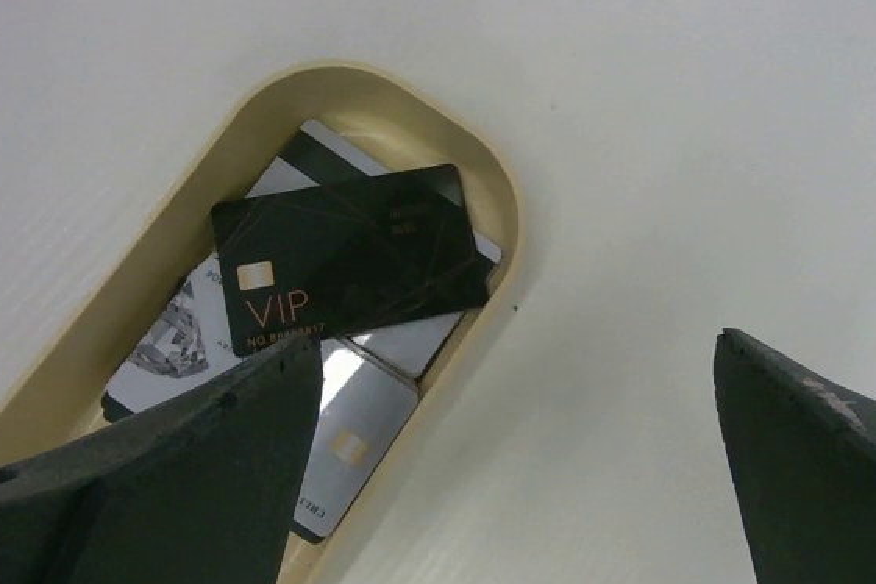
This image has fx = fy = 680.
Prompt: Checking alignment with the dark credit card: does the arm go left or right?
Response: Left, that's it.

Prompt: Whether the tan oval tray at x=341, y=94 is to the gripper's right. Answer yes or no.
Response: no

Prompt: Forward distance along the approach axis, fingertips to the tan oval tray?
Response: 4.3 inches forward.

